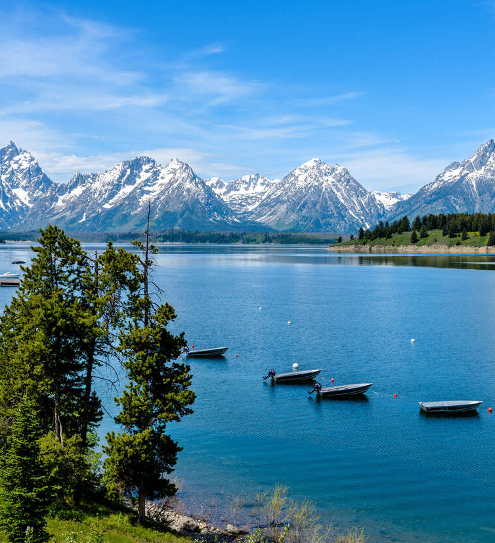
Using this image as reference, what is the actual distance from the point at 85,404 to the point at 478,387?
188 ft

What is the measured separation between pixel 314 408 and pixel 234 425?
1305 cm

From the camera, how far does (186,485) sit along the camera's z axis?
43974mm

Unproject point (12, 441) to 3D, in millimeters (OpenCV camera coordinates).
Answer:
(-11564, 8387, 23370)

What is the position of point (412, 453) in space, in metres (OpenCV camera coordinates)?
(17.33, 19.16, 51.08)

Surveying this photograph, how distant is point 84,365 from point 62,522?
38.7ft

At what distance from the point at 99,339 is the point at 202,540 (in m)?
16.8

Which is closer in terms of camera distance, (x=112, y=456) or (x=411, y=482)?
(x=112, y=456)

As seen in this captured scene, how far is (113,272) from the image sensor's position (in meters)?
36.8

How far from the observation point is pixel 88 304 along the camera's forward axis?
129 ft

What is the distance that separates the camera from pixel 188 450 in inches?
2034

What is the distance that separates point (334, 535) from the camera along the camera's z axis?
3609 centimetres

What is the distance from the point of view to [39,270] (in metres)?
40.2

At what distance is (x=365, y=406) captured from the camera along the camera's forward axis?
6577 centimetres

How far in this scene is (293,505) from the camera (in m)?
39.7

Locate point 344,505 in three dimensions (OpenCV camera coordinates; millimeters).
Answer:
(8076, 19496, 40197)

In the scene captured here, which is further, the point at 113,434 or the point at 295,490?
the point at 295,490

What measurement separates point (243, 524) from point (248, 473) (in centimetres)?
851

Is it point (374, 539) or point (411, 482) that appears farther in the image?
point (411, 482)

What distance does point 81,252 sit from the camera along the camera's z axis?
4118 centimetres

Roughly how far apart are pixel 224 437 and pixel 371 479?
17304mm
